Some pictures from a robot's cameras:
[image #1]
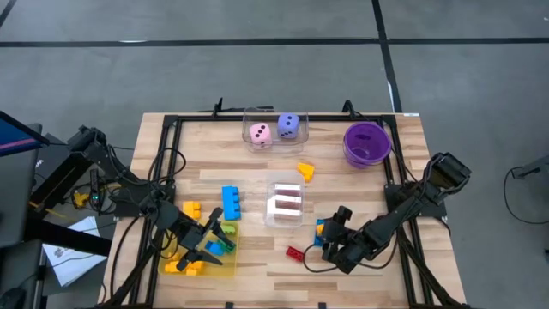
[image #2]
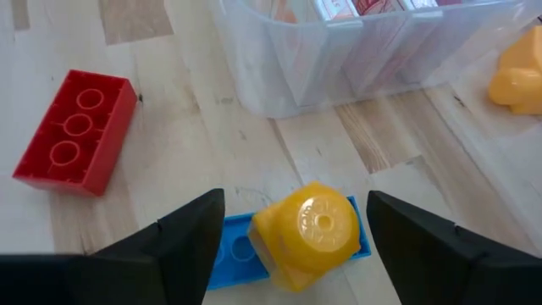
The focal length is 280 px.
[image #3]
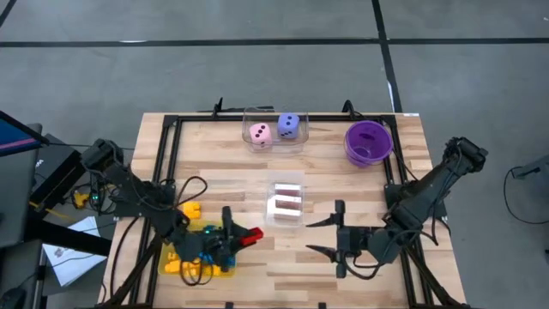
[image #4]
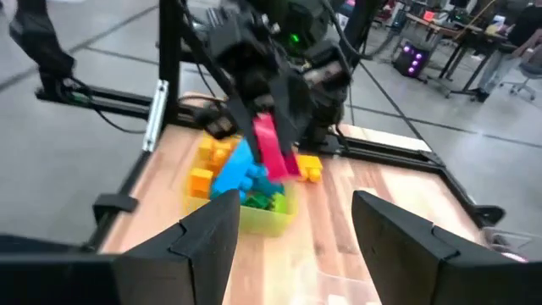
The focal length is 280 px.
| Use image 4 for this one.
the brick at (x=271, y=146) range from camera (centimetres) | 25 |
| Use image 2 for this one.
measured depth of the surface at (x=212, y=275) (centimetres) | 13 |
